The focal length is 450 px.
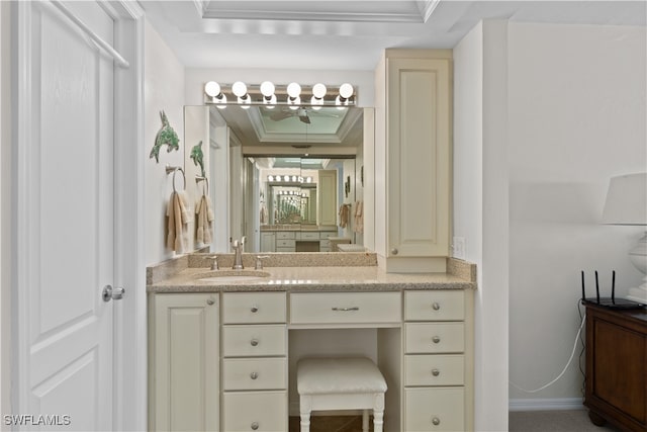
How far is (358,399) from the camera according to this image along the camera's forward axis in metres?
2.21

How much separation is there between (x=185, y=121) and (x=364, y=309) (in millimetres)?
1621

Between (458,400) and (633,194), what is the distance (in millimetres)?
1483

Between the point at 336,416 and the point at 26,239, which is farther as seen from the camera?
the point at 336,416

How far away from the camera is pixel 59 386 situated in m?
1.49

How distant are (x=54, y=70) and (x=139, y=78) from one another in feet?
1.90

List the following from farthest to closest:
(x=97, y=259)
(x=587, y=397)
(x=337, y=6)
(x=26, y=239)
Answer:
(x=587, y=397) > (x=337, y=6) > (x=97, y=259) > (x=26, y=239)

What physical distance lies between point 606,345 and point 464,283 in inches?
39.4

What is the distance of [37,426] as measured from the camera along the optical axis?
4.42 ft

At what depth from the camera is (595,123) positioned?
283cm

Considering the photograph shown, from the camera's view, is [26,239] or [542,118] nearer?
[26,239]

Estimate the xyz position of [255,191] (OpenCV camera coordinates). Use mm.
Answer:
(-464, -165, 3035)

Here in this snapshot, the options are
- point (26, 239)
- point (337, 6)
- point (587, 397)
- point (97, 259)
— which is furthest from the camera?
point (587, 397)

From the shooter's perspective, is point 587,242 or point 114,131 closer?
point 114,131

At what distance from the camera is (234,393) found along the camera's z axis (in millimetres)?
2223

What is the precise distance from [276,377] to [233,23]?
177 cm

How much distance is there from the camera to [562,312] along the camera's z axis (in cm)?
284

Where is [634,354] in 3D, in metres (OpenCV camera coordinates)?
(1.62, 0.72, 2.33)

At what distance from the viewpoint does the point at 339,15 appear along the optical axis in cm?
217

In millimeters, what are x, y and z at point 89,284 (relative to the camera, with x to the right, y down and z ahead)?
(-904, 266, 1725)

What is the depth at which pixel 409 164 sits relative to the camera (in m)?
2.56

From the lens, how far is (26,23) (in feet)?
4.04

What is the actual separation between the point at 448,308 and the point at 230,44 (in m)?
1.84
